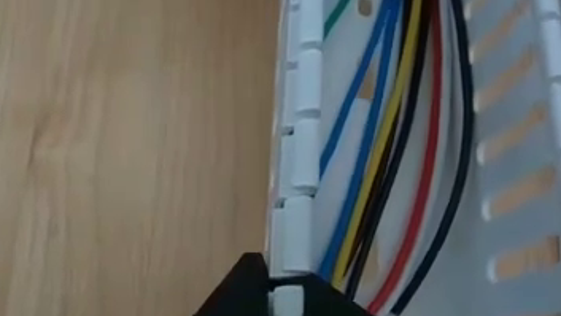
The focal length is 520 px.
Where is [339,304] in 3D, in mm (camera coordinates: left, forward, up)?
(-9, 80, -23)

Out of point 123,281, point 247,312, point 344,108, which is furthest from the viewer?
point 344,108

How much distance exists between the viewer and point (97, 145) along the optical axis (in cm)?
17.2

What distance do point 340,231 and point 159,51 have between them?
9.0cm

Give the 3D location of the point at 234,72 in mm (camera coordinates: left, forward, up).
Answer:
(17, 186, 31)

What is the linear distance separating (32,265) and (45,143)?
4.2 centimetres

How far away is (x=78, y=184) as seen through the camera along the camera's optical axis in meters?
0.167

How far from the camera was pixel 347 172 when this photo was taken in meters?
0.176

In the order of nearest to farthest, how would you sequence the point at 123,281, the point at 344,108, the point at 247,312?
the point at 247,312 < the point at 123,281 < the point at 344,108

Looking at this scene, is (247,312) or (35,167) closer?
(247,312)

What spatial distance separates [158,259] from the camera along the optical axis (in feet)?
0.535

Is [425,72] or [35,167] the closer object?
[35,167]

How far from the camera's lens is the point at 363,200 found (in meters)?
0.174

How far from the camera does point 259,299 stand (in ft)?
0.267

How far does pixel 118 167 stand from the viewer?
6.71 inches

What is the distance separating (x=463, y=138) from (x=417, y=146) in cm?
1.5

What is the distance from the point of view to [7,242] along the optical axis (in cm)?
15.8

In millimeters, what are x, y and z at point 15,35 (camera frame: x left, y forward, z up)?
(97, 180, 45)

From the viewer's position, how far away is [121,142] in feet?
0.568

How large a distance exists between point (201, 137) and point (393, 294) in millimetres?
82

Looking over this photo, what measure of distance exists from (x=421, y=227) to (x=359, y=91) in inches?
2.01

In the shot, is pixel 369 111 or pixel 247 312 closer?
pixel 247 312
